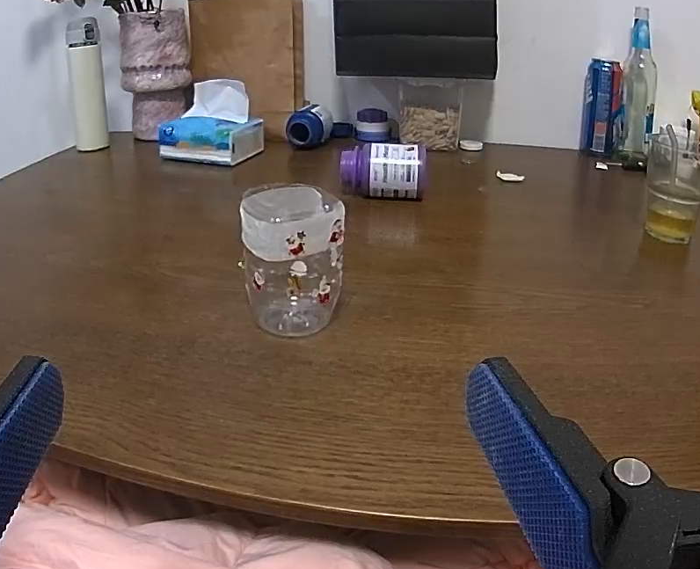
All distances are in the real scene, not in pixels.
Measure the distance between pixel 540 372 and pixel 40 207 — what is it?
60.1cm

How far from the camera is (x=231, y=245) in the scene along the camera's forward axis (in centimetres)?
52.8

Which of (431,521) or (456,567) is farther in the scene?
(456,567)

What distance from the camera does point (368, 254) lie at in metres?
0.52

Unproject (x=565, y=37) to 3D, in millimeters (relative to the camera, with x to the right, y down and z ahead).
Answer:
(398, -417, 834)

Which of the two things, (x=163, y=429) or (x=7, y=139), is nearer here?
(x=163, y=429)

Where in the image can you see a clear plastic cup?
[294,259]

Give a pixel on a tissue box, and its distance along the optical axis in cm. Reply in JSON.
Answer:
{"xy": [210, 136], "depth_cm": 76.7}

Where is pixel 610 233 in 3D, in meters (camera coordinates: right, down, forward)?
(0.306, -0.049, 0.577)

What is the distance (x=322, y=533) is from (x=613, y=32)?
91.6 centimetres

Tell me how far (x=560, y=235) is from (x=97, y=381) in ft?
1.59

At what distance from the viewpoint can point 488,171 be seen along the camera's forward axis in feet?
2.55

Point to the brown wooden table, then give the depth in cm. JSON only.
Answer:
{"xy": [494, 341], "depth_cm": 39.4}

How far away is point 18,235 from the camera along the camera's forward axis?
20.66 inches

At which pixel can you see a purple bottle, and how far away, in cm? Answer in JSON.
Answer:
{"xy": [384, 170], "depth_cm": 63.3}

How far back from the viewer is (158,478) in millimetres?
267

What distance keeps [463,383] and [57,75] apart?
112.1cm

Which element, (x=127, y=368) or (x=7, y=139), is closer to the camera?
(x=127, y=368)

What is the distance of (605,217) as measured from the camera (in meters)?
0.62

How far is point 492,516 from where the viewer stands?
9.91 inches

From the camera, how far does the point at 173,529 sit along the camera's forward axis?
0.31m
